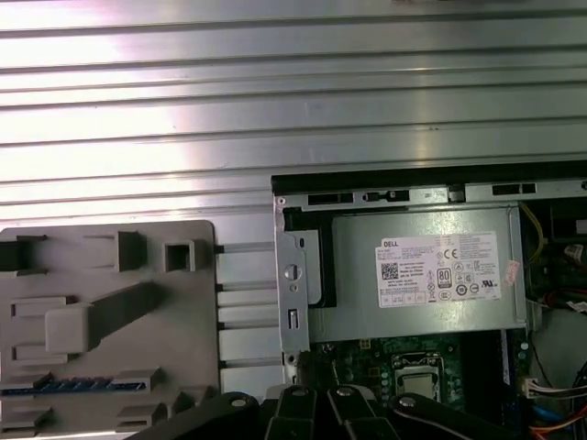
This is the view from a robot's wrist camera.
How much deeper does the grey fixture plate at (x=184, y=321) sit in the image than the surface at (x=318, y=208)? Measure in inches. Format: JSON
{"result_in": 6.1}
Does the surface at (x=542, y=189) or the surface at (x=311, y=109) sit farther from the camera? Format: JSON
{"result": "surface at (x=311, y=109)"}
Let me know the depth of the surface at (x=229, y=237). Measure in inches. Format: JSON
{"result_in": 14.9}
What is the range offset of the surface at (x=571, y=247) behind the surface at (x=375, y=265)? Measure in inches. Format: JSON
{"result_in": 3.6}
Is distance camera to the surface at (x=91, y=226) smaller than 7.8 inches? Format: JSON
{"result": false}
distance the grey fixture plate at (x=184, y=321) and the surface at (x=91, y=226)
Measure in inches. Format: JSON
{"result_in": 5.4}
